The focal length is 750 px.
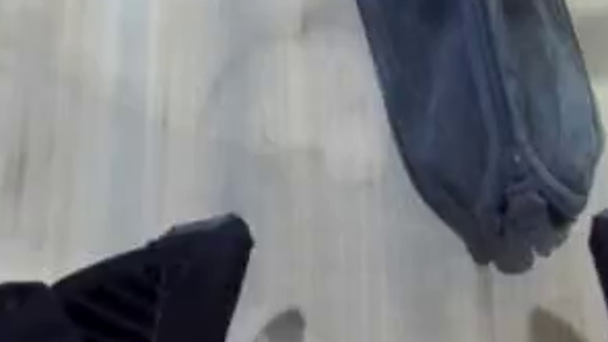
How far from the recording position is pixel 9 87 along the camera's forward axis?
362 mm

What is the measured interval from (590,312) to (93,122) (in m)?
0.235

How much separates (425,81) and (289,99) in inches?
3.28

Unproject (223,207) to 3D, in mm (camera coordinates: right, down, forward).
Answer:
(-34, 16, 339)

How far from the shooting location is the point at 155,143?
0.349 m

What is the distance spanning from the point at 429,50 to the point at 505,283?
11.0 centimetres

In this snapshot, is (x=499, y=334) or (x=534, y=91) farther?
(x=499, y=334)

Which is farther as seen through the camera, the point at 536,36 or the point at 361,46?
the point at 361,46

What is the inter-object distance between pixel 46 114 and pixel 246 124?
0.089 meters

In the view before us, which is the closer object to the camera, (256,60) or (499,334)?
(499,334)

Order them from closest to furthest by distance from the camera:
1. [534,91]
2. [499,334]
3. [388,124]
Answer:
1. [534,91]
2. [499,334]
3. [388,124]

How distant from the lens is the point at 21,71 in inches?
14.31

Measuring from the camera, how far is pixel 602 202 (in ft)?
1.056

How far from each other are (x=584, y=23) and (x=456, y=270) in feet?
0.435

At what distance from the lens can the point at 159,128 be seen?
0.351m

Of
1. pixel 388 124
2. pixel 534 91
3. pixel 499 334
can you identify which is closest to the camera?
pixel 534 91

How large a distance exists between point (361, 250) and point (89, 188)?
0.122m

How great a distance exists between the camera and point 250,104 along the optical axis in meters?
0.349

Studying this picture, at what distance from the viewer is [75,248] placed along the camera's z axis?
1.121 ft

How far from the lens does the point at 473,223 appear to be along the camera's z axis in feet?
0.916

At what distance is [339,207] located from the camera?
13.15 inches

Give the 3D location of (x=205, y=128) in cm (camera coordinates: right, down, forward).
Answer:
(-4.3, -1.9, 34.9)

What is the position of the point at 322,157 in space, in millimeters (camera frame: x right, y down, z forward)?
(9, -6, 340)
